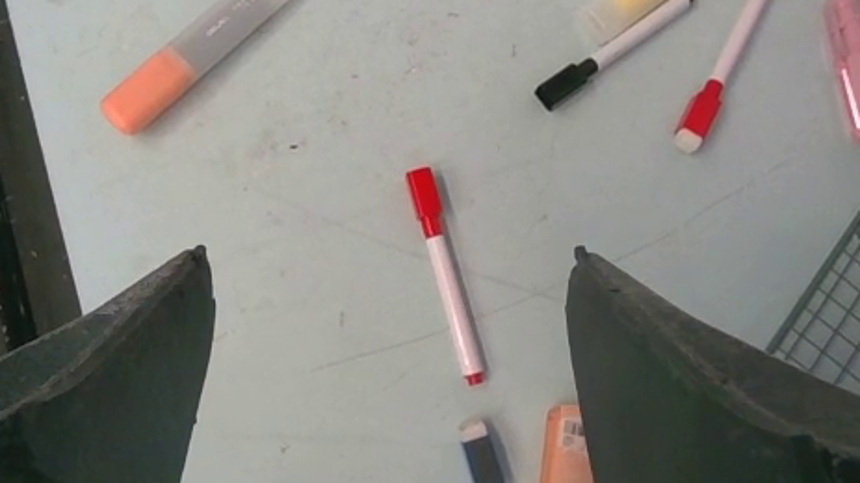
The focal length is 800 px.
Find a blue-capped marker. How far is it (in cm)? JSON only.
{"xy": [480, 450], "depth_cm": 35.6}
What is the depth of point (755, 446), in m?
0.073
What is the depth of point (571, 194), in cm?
40.3
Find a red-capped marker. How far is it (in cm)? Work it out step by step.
Position in the image: (420, 177)
Endpoints: (418, 169), (477, 384)
Apparent span = sqrt((477 - 418)^2 + (384 - 169)^2) = 223 px
Actual span ≈ 10.4 cm
Depth = focal length * actual span / apparent span = 800 * 10.4 / 223 = 37.3 cm
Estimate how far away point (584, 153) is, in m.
0.409
